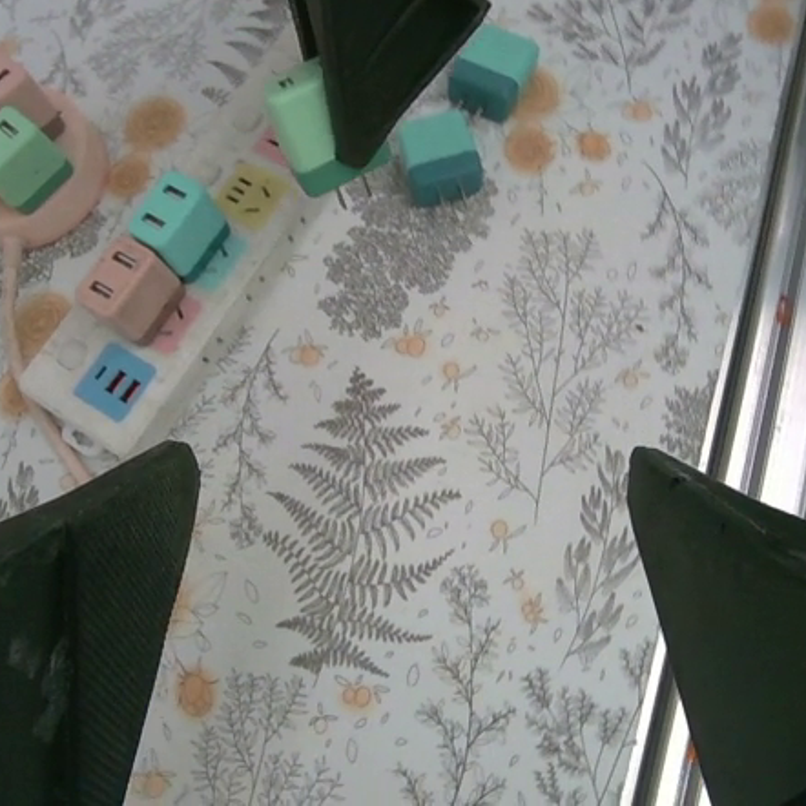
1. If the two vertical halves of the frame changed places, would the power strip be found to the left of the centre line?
no
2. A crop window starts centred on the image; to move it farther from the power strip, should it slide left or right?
right
